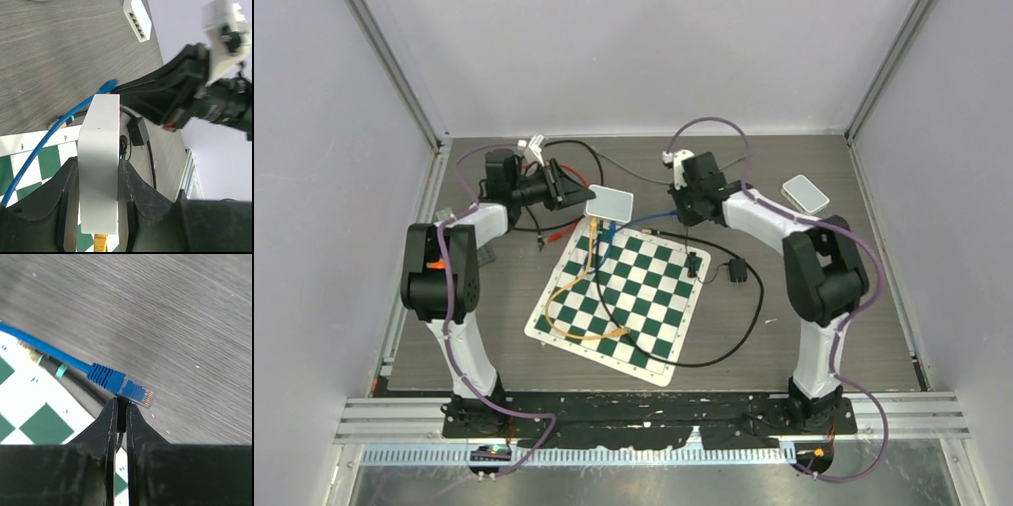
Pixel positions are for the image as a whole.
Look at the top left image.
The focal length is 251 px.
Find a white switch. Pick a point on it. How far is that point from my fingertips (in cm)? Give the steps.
Where the fingertips would meet: pixel (95, 162), depth ~ 14.9 cm
White switch: pixel (99, 148), depth ~ 13.3 cm
Ahead = object depth - fingertip depth = 13.3 - 14.9 = -1.6 cm
Right of the fingertips ~ 0.2 cm
Down from the fingertips ~ -0.9 cm
Total distance = sqrt(ahead**2 + right**2 + down**2) = sqrt((-1.6)**2 + 0.2**2 + (-0.9)**2) = 1.8 cm
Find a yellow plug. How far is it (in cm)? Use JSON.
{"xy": [100, 247], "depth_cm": 17.8}
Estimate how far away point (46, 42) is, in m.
0.325
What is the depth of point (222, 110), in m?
0.294
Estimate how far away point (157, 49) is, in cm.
73.1
